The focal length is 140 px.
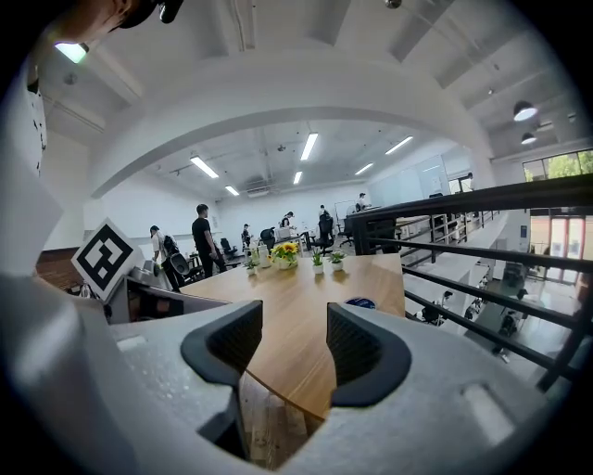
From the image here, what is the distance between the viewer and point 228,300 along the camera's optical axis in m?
0.55

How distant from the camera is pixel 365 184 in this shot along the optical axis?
549.2 cm

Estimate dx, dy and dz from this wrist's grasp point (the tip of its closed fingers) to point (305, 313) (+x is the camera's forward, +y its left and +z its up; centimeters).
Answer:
(28.1, -3.5, -18.0)

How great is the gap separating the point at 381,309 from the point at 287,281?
0.45 m

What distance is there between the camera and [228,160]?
367.1 centimetres

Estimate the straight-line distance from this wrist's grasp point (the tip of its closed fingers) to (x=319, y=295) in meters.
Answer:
0.41

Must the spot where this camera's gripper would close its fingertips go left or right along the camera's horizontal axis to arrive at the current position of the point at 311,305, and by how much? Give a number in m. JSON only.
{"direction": "right", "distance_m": 0.058}

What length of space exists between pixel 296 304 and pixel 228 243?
5.53 metres

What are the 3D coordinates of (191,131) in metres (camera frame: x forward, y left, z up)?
(1.004, 1.033, 1.028)

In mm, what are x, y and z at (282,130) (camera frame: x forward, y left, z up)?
(3034, 344, 2629)

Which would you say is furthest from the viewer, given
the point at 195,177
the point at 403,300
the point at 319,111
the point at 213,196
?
the point at 213,196

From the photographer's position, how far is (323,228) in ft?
10.99

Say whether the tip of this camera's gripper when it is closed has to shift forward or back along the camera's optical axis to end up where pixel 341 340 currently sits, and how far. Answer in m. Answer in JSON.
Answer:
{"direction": "back", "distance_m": 0.035}

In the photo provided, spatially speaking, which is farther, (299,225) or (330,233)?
(299,225)

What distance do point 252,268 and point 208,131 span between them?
1429 millimetres

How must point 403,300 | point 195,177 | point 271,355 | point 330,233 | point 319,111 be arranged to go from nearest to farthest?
1. point 271,355
2. point 403,300
3. point 319,111
4. point 330,233
5. point 195,177

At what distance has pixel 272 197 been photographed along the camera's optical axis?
538.1cm

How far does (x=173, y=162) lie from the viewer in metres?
2.77

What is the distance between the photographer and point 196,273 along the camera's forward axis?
3384mm

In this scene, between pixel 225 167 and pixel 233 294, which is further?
pixel 225 167

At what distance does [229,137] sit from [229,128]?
221.0cm

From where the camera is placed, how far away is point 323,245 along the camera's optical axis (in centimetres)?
345.1

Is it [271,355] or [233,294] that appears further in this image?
[233,294]

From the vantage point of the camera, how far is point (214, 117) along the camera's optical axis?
102.0 cm

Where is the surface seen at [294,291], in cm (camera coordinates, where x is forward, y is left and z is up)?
(54.6, 0.7, -23.0)

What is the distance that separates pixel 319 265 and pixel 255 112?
146.9 centimetres

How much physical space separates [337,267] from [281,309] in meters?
0.35
